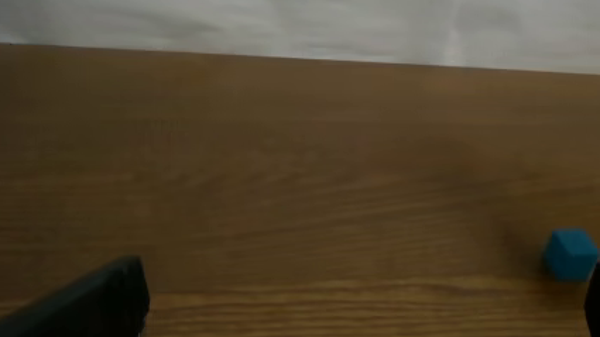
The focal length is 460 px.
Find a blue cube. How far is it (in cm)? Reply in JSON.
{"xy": [571, 254], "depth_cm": 33.2}
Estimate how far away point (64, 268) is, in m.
0.29
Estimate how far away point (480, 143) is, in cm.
50.0
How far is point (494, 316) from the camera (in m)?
0.31
